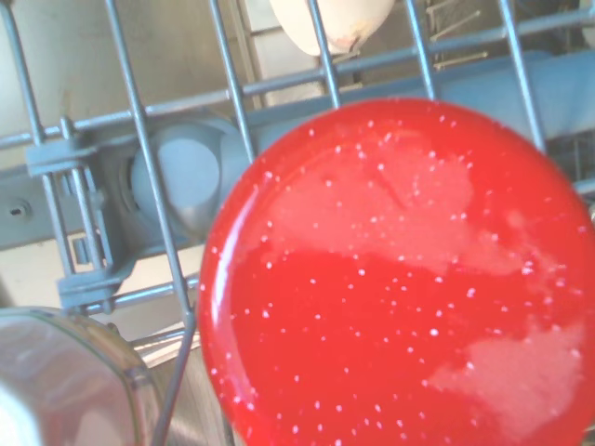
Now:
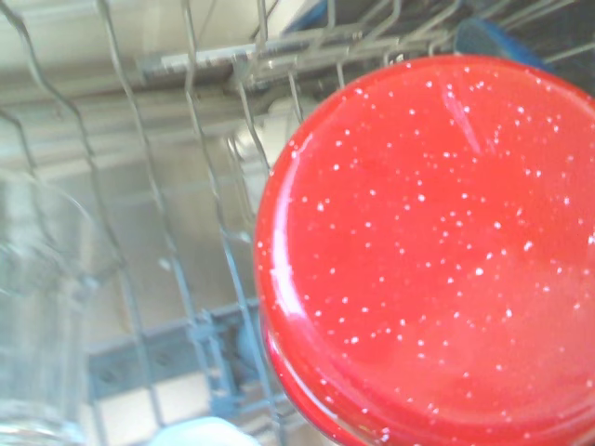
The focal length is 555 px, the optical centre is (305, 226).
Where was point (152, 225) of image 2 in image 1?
[109, 36]
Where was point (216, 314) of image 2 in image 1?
[87, 129]
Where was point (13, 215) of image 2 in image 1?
out of view
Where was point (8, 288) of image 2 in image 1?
out of view
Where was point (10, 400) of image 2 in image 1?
out of view
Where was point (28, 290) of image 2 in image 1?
out of view
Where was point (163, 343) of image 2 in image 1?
[21, 181]
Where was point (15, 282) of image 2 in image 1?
out of view
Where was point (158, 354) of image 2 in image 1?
[14, 199]
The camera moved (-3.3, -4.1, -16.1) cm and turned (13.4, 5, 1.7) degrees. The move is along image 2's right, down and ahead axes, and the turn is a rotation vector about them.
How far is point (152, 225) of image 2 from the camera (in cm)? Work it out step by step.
In image 1: (109, 36)
Lens distortion: small
Corrected for the turn = (109, 36) rotated by (-13.4, -5, -1.7) degrees = (60, 175)
Parallax in x = 60 - 152 = -92 px
Pixels from centre = 60 - 305 = -245 px
Depth = (focal length · move right - pixels from centre · move ahead) / parallax = (555 · (-3.3) - (-245) · (-16.1)) / (-92) = (-1831.5 - 3944.5) / (-92) = -5776 / (-92) = 62.8 cm
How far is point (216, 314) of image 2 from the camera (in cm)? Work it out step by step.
In image 1: (87, 129)
Lens distortion: small
Corrected for the turn = (87, 129) rotated by (-13.4, -5, -1.7) degrees = (31, 266)
Parallax in x = 31 - 216 = -185 px
Pixels from centre = 31 - 305 = -274 px
Depth = (focal length · move right - pixels from centre · move ahead) / parallax = (555 · (-3.3) - (-274) · (-16.1)) / (-185) = (-1831.5 - 4411.4) / (-185) = -6242.9 / (-185) = 33.7 cm
